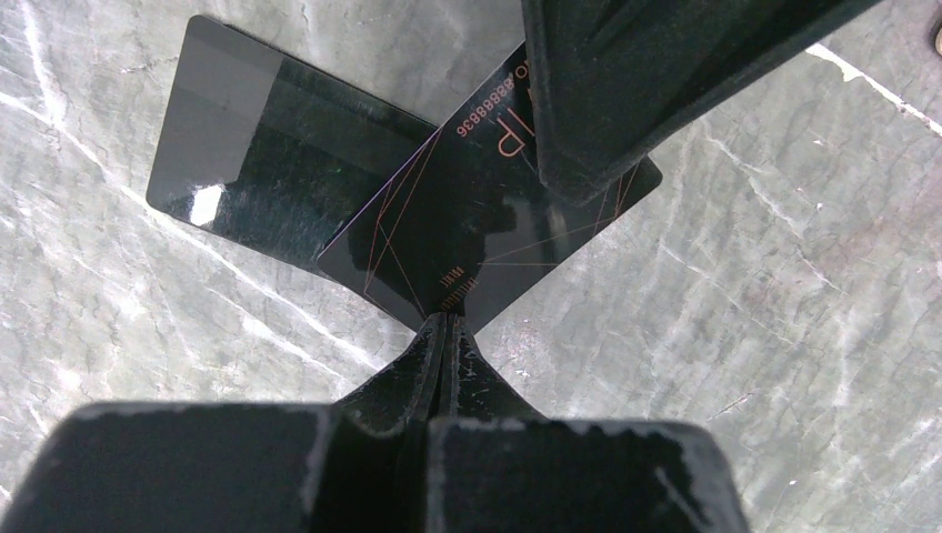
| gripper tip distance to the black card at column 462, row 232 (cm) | 3 |
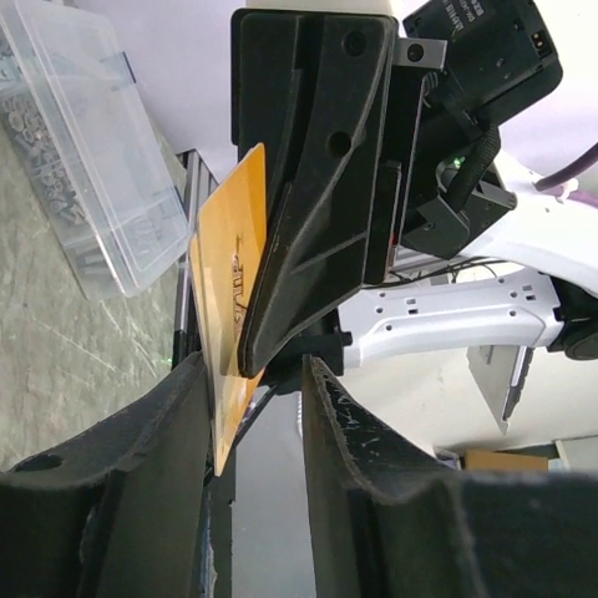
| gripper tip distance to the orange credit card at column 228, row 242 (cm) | 3 |
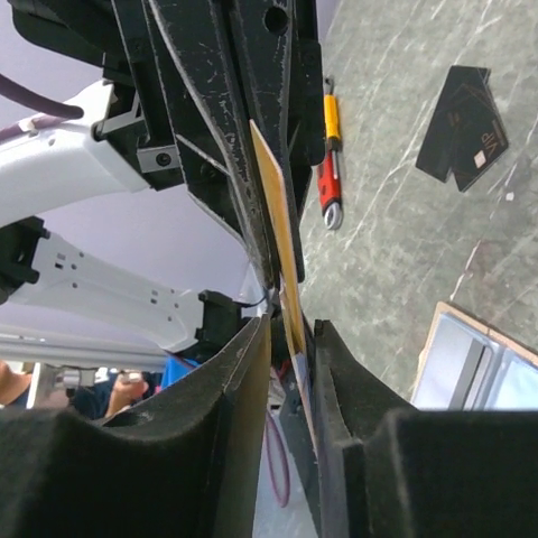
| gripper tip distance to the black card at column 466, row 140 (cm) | 29 |
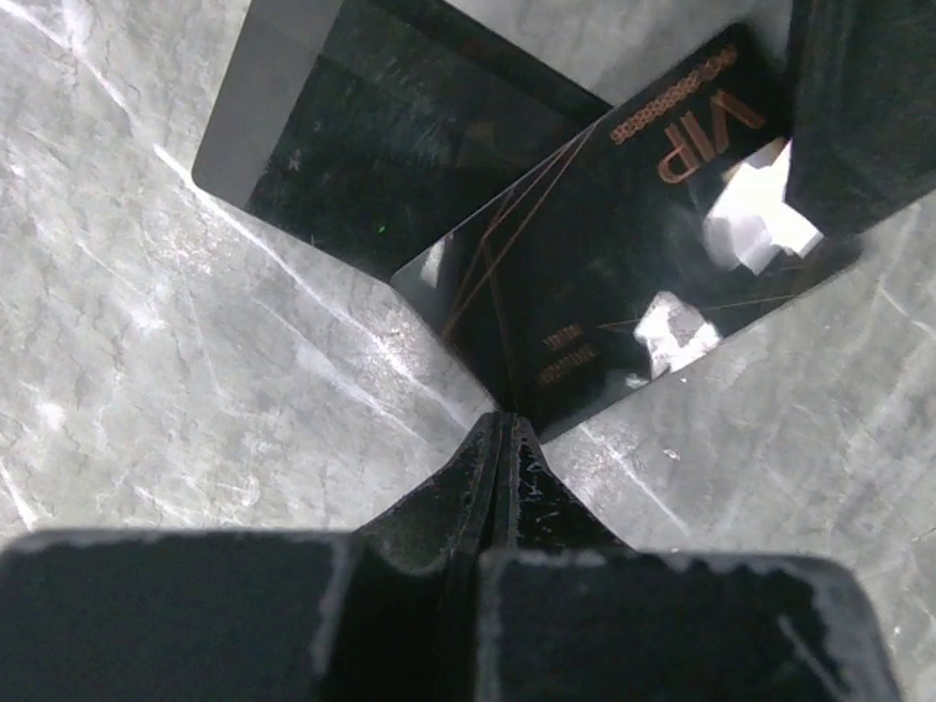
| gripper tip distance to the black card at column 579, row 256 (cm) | 4 |
